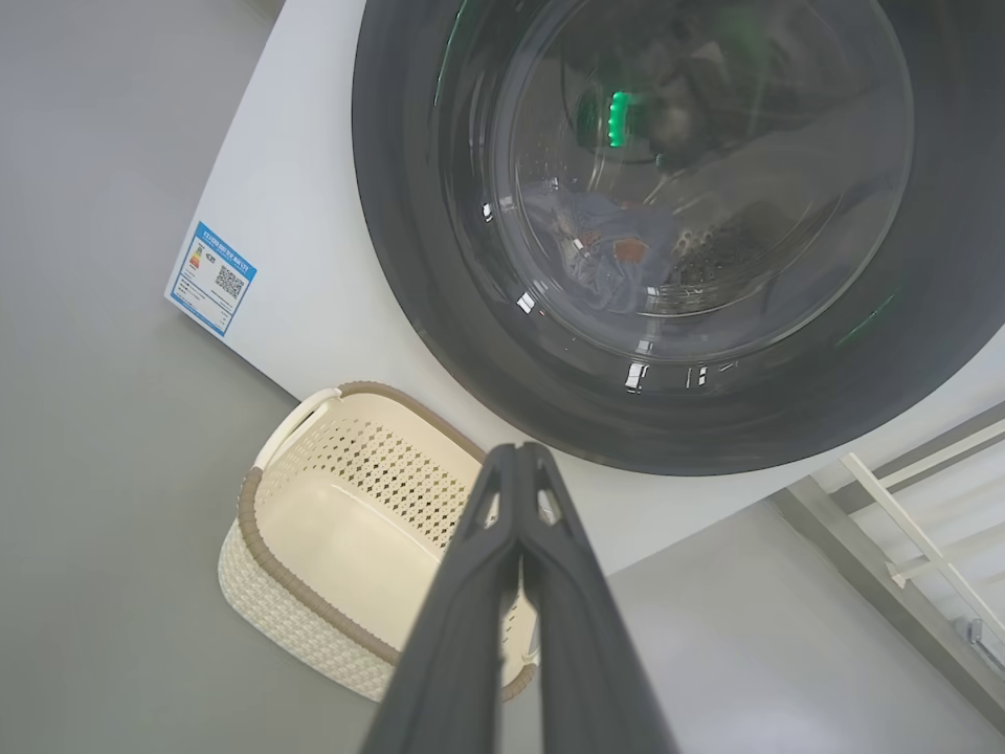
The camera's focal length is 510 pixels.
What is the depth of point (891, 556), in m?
1.80
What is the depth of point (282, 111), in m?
0.41
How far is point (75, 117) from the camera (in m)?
0.63
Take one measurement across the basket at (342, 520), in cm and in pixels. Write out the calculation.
Actual span ≈ 25.4 cm
Endpoints: (287, 650), (398, 390)
Apparent span = √((398 - 287)² + (650 - 390)²) = 283 px
